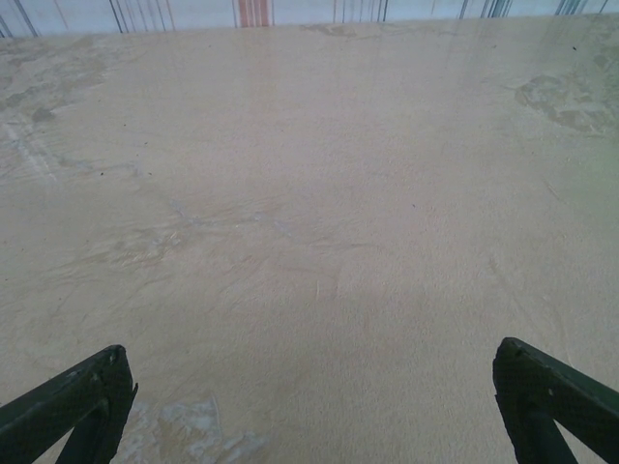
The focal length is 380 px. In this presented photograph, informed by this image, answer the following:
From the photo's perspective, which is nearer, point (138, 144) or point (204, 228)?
point (204, 228)

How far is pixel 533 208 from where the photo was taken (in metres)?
0.218

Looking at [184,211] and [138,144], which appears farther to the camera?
[138,144]

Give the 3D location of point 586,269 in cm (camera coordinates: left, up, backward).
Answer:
(-14.5, -2.0, -19.2)

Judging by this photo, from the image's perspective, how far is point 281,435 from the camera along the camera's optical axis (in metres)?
0.144

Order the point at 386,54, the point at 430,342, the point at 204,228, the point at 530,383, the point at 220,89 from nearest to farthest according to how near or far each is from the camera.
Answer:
the point at 530,383, the point at 430,342, the point at 204,228, the point at 220,89, the point at 386,54

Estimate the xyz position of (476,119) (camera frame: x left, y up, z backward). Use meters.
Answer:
(-0.125, 0.081, -0.274)

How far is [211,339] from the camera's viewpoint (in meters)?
0.168

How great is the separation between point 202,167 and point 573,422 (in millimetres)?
219

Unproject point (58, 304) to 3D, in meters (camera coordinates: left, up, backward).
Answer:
(0.118, -0.036, -0.178)

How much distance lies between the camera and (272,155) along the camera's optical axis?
247 millimetres

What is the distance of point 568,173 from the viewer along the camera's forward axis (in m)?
0.238

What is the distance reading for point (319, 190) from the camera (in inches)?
8.93

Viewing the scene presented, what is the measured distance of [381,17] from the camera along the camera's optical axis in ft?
1.333

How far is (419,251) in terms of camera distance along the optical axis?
19.9 centimetres

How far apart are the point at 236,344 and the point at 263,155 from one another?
0.128m

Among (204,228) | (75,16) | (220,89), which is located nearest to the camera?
(204,228)

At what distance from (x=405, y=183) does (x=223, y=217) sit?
0.365ft

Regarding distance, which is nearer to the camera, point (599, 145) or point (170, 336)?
point (170, 336)

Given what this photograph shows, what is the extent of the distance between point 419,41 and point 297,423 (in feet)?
1.131

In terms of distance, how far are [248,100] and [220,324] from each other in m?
0.183

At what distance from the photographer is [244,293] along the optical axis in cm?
18.3

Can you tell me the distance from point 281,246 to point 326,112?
0.125 meters
